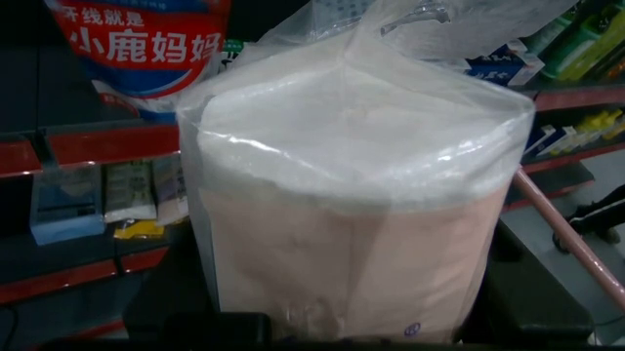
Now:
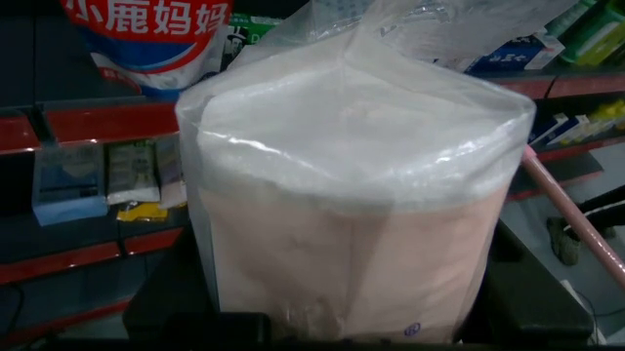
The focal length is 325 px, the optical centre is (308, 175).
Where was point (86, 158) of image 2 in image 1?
[84, 177]
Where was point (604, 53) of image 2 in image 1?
[582, 68]
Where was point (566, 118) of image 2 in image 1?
[554, 129]
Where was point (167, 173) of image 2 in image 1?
[164, 190]
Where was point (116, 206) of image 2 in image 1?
[113, 224]
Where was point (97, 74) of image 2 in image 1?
[97, 100]
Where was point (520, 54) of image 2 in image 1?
[501, 71]
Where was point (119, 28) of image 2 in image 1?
[119, 58]
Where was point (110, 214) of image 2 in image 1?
[107, 232]
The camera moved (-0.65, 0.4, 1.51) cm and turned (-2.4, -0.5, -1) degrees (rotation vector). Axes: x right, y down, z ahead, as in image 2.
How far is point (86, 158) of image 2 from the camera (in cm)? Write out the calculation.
In image 1: (84, 177)
Lens distortion: small
With the camera's turn undone = (84, 177) rotated by (2.4, 0.5, 1) degrees = (88, 160)
Disparity in x = 88 − 86 = 2 px, too small to triangulate
Estimated depth ≈ 66.1 cm
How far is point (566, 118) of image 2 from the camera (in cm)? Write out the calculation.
In image 1: (554, 129)
Lens distortion: small
With the camera's turn undone = (554, 129) rotated by (2.4, 0.5, 1) degrees = (561, 119)
Disparity in x = 561 − 566 = -5 px, too small to triangulate
Estimated depth ≈ 96.0 cm
